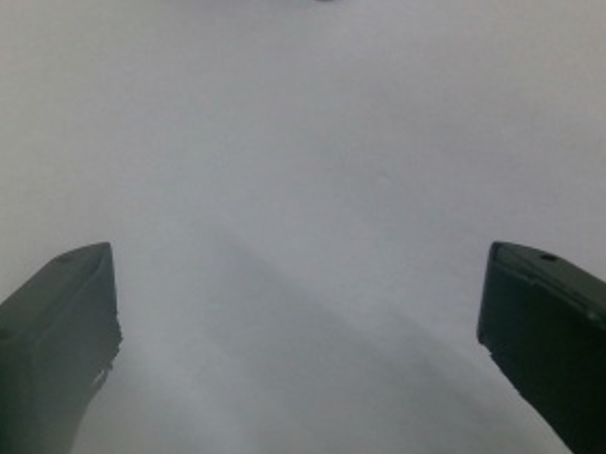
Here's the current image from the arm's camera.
What's the camera depth reading for the spot at [249, 241]?
~145 millimetres
What's the camera depth reading for the spot at [256, 102]?
~172 millimetres
What's the camera depth reading for the spot at [282, 342]?
~130 millimetres
